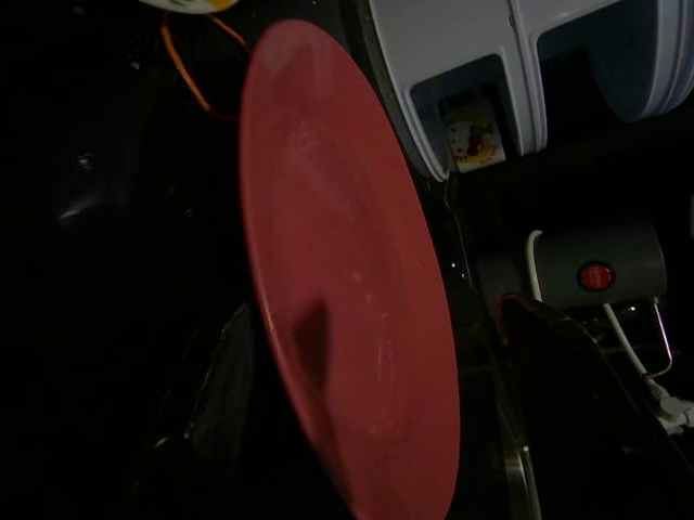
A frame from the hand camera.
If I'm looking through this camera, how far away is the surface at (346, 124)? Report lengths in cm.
approx. 23.0 centimetres
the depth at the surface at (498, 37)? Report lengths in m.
approx. 0.339 metres
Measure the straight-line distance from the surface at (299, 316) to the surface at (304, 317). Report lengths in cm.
approx. 0.4 centimetres
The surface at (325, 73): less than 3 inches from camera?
no
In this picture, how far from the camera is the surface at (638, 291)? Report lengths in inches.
approx. 24.1 inches
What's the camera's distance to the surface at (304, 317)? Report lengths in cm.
approx. 15.8 centimetres
